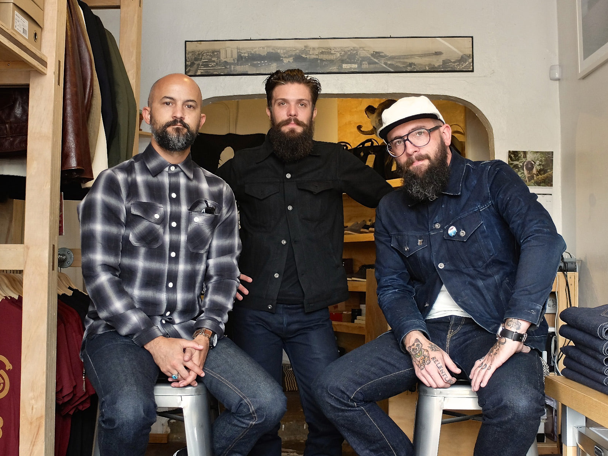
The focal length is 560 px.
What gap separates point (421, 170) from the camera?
219cm

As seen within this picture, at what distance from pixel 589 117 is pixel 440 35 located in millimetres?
1079

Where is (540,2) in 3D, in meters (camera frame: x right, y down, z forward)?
(1.54, -1.47, 3.64)

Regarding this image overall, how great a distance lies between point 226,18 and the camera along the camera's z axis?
371cm

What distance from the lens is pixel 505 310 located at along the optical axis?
194 centimetres

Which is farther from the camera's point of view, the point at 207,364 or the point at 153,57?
the point at 153,57

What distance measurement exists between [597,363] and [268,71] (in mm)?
2784

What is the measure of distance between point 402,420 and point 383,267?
2.43 ft

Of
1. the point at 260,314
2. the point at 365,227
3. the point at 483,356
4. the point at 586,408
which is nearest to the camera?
the point at 586,408

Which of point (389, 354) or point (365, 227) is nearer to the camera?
point (389, 354)

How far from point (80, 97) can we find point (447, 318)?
1638 millimetres

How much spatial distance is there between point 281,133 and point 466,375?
130 cm

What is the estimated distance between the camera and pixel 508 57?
11.9ft

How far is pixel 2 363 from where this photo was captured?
1931 mm

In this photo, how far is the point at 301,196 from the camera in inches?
100

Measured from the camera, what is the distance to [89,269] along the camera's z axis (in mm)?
1970

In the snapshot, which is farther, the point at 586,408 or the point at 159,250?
the point at 159,250

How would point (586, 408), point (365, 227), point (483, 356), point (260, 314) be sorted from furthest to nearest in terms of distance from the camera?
point (365, 227) → point (260, 314) → point (483, 356) → point (586, 408)

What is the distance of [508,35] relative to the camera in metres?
3.64

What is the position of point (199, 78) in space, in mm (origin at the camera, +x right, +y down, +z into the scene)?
(-688, -985, 3678)

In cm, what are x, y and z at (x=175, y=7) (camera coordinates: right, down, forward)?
(-86, -147, 373)

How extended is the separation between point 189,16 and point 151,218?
211 cm

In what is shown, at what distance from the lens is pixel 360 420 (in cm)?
191
